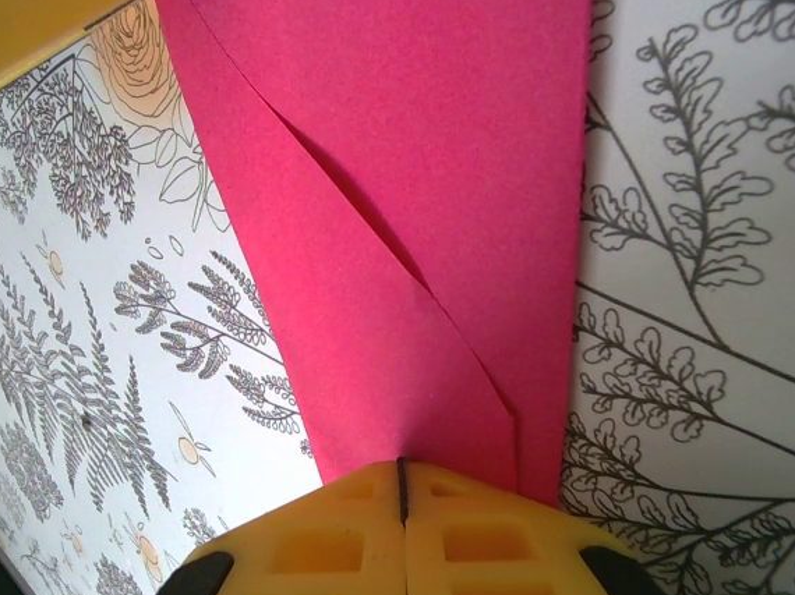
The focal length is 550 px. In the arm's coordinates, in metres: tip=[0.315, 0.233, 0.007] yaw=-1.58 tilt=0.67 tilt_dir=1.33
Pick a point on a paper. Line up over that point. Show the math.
Paper: pixel (409, 156)
Spot straight below the gripper: (408, 486)
Error right in the image ≈ 0.002 m
Error up in the image ≈ 0.056 m
Image right, in the arm's axes = (cos(yaw), sin(yaw)) = (cos(-1.58), sin(-1.58)) = (-0.009, -1.000)
Image up, in the arm's axes = (-sin(yaw), cos(yaw)) = (1.000, -0.009)
Move = error right × image right + error up × image up = 0.002 × (-0.009, -1.000) + 0.056 × (1.000, -0.009) = (0.056, -0.003) m
New position = tip + move = (0.315, 0.233) + (0.056, -0.003) = (0.371, 0.230) m
Length of the move = √(0.056² + (-0.003)²) = 0.056 m
Lined up to begin with (within 0.02 m)? 0.056 ≥ 0.02, so no
